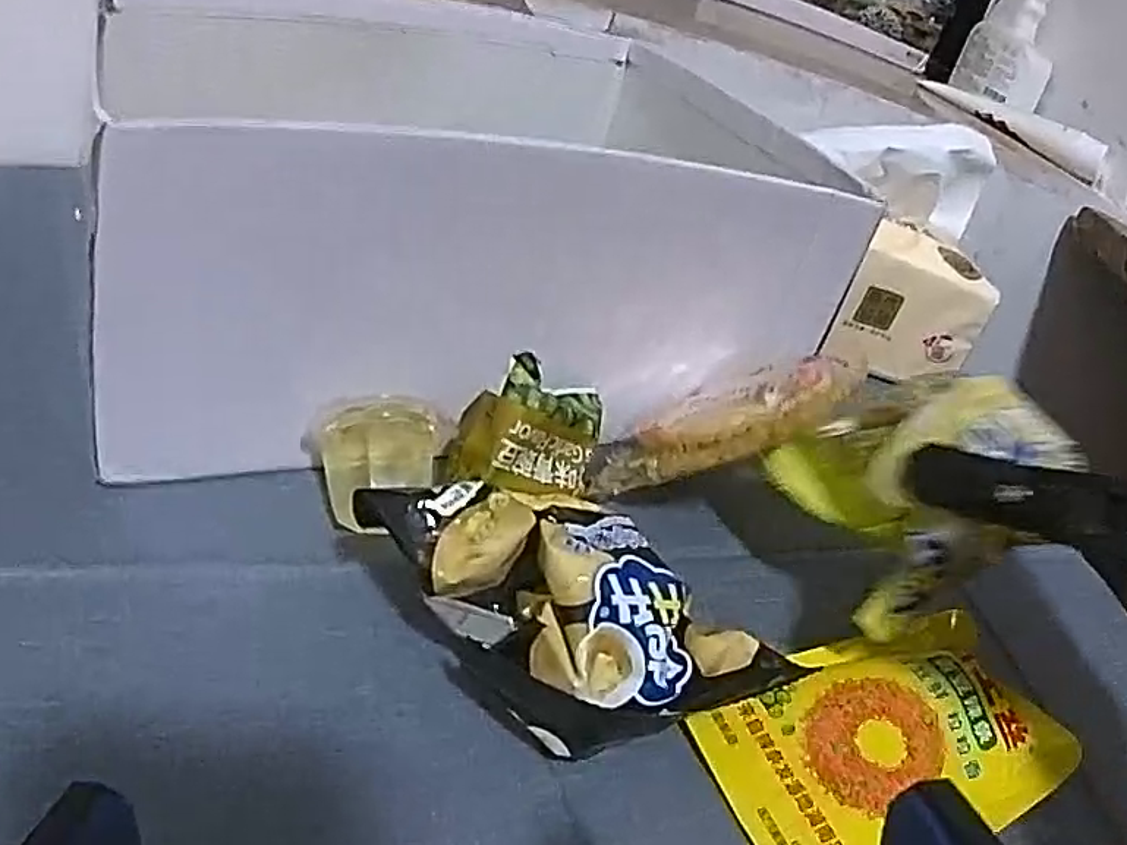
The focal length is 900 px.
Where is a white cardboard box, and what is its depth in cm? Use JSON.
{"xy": [343, 189], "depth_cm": 23.1}
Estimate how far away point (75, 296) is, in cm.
33.9
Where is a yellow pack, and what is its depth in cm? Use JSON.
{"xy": [815, 757], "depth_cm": 25.1}
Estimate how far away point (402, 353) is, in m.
0.281
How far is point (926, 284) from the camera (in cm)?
43.5
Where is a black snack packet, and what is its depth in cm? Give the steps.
Position in the image: (572, 626)
Edge pixels: (483, 693), (632, 523)
Apparent span = sqrt((632 - 483)^2 + (693 - 523)^2) = 226 px
Physical span ≈ 6.1 cm
Depth = focal length * physical span / apparent span = 900 * 6.1 / 226 = 24.3 cm
